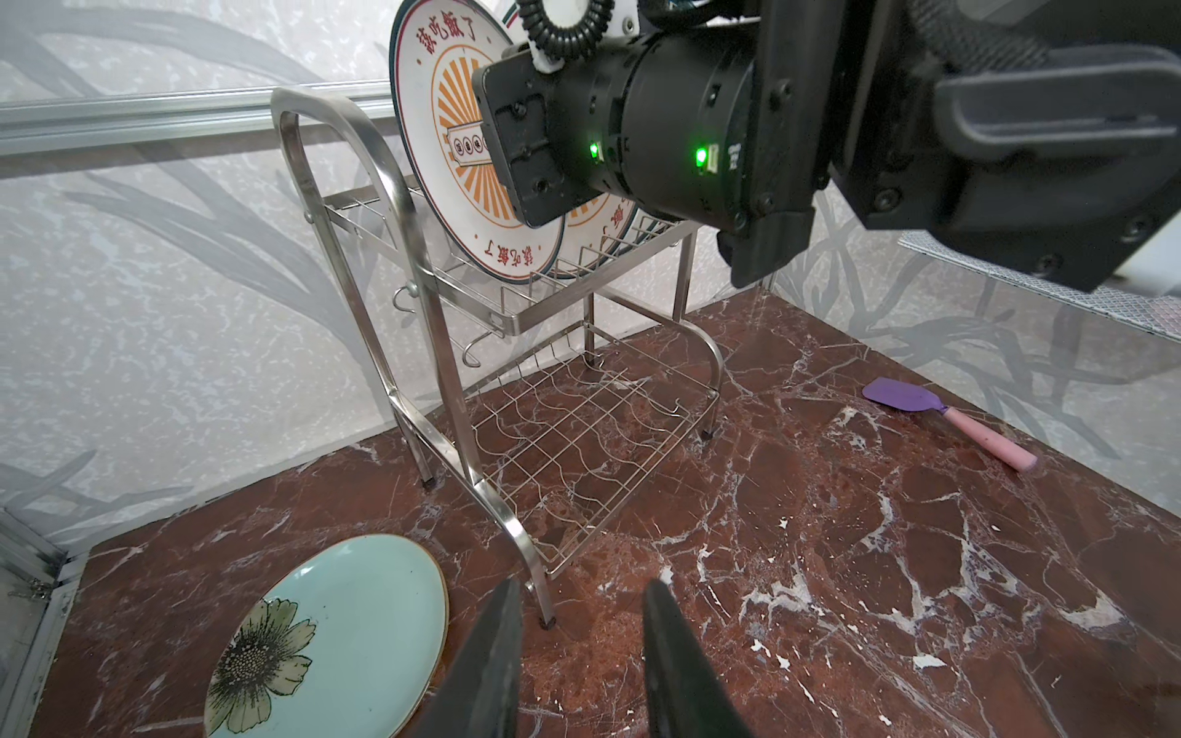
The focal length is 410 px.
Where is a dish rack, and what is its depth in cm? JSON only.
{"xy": [551, 436], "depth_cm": 59.6}
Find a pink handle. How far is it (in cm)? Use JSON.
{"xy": [990, 439], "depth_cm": 55.3}
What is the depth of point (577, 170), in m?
0.183
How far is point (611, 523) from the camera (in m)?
0.494
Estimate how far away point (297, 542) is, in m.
0.481
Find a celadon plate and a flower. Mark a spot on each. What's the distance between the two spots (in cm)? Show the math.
Celadon plate: at (330, 657), depth: about 38.7 cm
Flower: at (260, 667), depth: about 37.8 cm
Gap in the image plane: about 5.9 cm
Depth gap = 38.7 - 37.8 = 0.9 cm
Straight-line distance = sqrt(gap in the image plane^2 + depth gap^2) = sqrt(5.9^2 + 0.9^2) = 6.0 cm
